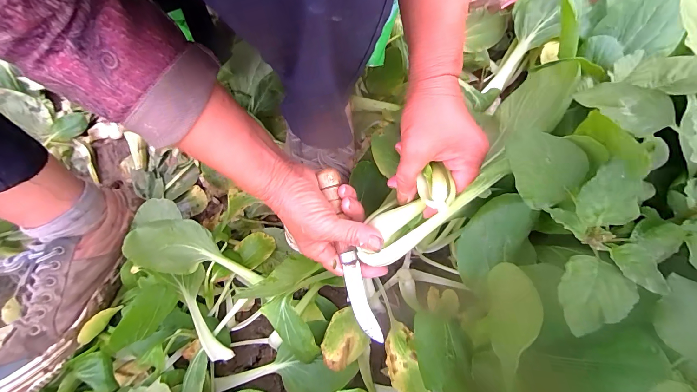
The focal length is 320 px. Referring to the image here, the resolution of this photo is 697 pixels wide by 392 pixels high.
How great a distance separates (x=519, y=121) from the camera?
28.2cm

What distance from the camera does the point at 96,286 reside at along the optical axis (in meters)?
0.359

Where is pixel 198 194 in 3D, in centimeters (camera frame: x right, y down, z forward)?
(-21.7, -0.2, 45.8)

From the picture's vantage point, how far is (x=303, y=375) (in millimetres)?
343

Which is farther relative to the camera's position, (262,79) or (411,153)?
(262,79)

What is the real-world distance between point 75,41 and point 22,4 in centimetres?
3.3

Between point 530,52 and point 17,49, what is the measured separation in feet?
1.814

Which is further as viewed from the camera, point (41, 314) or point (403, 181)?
point (41, 314)

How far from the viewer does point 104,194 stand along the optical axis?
38.7cm

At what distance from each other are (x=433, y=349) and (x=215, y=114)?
0.862 feet

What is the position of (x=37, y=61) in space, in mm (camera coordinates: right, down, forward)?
(-204, -88, 209)

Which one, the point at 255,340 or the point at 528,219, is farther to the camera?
the point at 255,340

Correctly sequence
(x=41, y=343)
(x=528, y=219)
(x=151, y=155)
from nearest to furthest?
(x=528, y=219)
(x=41, y=343)
(x=151, y=155)

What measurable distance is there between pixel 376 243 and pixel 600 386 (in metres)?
0.170

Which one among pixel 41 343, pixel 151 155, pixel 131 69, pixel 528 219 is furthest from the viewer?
pixel 151 155

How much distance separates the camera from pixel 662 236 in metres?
0.186

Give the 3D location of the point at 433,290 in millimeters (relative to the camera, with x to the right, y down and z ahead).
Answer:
(104, 116, 390)

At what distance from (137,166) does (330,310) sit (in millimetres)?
370

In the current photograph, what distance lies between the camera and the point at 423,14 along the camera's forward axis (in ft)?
0.847

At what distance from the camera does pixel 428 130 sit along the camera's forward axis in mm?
263

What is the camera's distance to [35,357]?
1.017 ft

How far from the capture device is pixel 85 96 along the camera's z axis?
0.741ft

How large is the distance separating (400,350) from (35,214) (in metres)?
0.402
